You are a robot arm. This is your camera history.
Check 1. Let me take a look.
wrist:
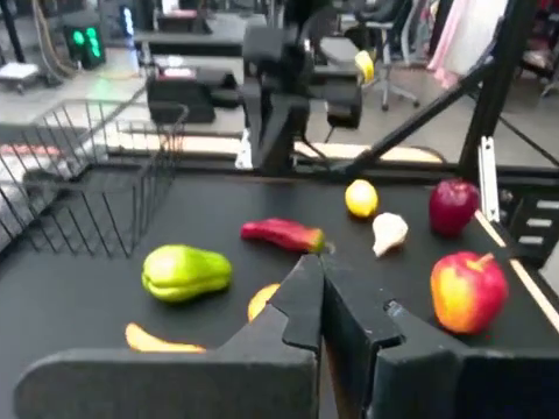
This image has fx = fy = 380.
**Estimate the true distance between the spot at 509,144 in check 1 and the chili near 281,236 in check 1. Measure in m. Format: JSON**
{"estimate_m": 3.29}

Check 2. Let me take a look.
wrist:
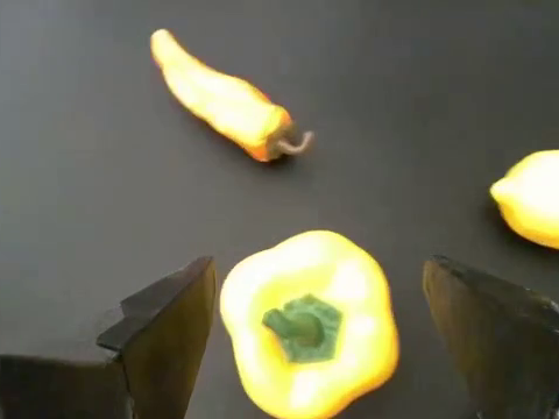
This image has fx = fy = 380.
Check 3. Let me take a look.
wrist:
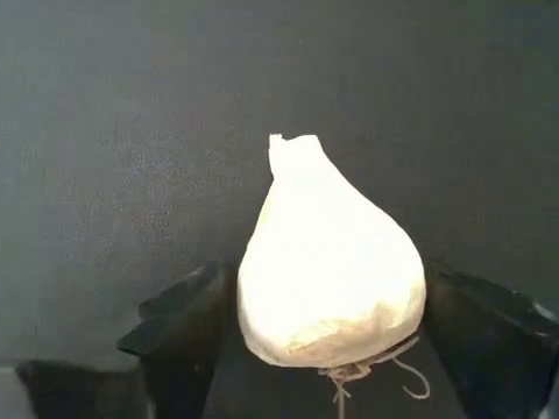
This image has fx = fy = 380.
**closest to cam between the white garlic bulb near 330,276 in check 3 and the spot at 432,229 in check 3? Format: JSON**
{"estimate": "white garlic bulb near 330,276 in check 3"}

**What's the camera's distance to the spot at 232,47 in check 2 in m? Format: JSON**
{"estimate_m": 0.28}

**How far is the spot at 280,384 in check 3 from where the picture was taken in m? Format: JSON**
{"estimate_m": 0.12}

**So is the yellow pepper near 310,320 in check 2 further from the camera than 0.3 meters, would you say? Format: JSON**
{"estimate": false}

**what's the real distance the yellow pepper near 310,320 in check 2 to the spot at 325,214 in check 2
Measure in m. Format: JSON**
{"estimate_m": 0.10}

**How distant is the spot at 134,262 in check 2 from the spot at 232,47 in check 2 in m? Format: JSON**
{"estimate_m": 0.17}

